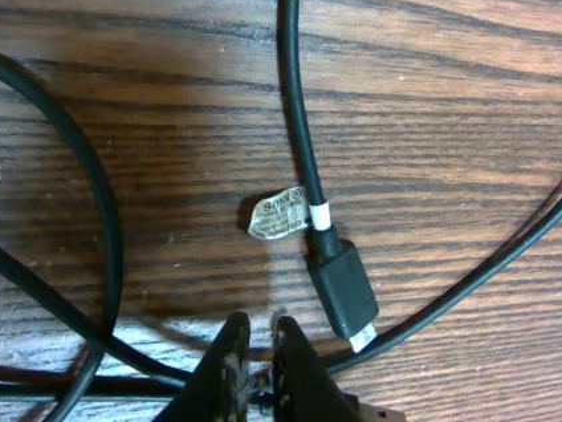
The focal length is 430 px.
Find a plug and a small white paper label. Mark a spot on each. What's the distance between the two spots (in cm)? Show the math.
Plug: at (336, 267), depth: about 9.8 cm
Small white paper label: at (280, 215), depth: about 9.5 cm
Difference across the image: about 1.7 cm
Depth difference = 9.8 - 9.5 = 0.3 cm
Total distance = sqrt(difference across the image^2 + depth difference^2) = sqrt(1.7^2 + 0.3^2) = 1.7 cm
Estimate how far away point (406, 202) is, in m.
0.107
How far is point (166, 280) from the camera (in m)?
0.096
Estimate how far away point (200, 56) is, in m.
0.085
